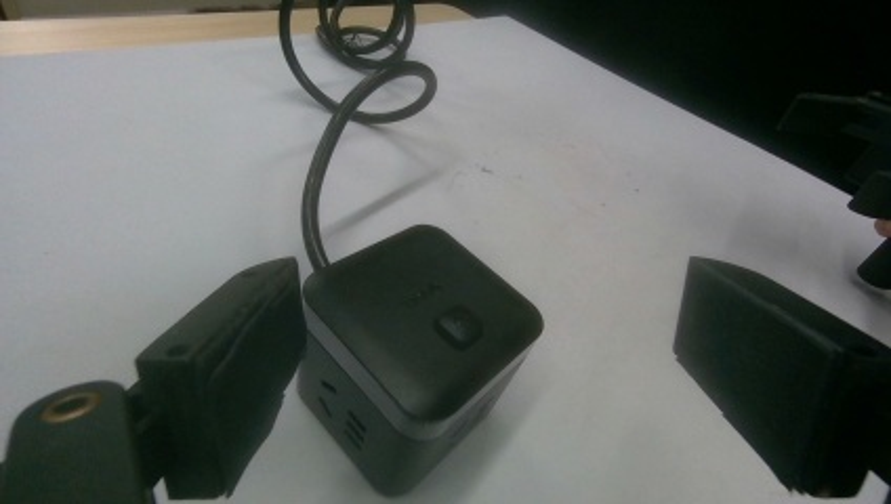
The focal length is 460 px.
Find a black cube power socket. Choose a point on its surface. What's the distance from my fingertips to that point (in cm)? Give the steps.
Where the fingertips would meet: pixel (484, 282), depth: about 11.4 cm
Black cube power socket: pixel (425, 330), depth: about 13.3 cm
Forward = object depth - fingertip depth = 13.3 - 11.4 = 1.9 cm
Right of the fingertips: about -1.5 cm
Down from the fingertips: about 1.5 cm
Total distance = sqrt(forward^2 + right^2 + down^2) = sqrt(1.9^2 + (-1.5)^2 + 1.5^2) = 2.8 cm
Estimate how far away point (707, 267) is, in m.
0.089
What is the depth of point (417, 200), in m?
0.272
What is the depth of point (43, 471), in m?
0.045
